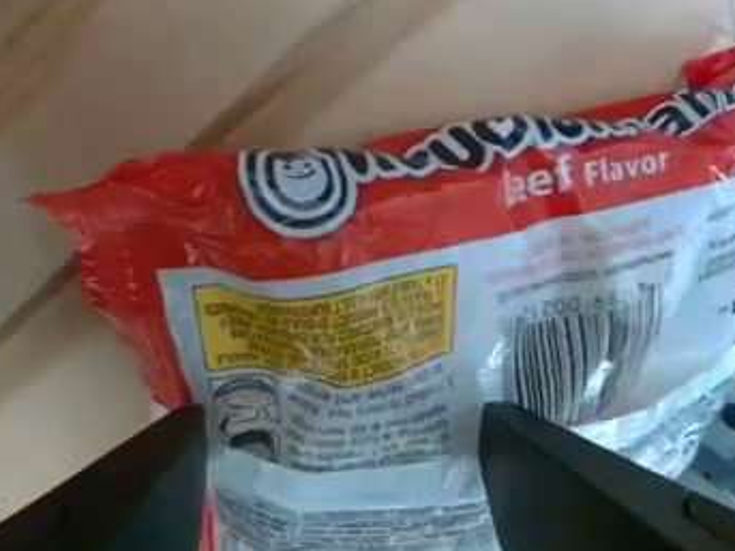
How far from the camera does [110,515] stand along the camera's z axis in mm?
65

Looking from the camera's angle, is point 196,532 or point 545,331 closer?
point 196,532

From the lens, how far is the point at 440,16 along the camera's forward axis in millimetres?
113

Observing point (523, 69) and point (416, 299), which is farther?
point (523, 69)

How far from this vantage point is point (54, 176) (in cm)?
9.3

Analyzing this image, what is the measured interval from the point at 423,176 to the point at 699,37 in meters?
0.08

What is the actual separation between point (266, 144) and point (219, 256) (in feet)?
0.08

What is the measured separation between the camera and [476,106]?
0.415 feet

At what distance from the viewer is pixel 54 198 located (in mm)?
91

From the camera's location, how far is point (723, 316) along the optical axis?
0.13m

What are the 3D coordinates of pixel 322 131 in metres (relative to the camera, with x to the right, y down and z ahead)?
(-0.008, -0.023, 0.113)

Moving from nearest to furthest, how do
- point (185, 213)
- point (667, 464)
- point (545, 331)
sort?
point (185, 213) → point (545, 331) → point (667, 464)

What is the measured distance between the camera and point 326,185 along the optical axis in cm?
9.4

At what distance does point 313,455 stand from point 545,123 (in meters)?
0.06

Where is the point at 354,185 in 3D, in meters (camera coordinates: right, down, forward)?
(-0.002, -0.012, 0.095)

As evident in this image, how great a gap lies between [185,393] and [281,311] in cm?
2.0

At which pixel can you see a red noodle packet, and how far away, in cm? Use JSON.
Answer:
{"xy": [461, 245], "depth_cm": 10.3}

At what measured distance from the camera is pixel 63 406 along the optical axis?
0.374 feet
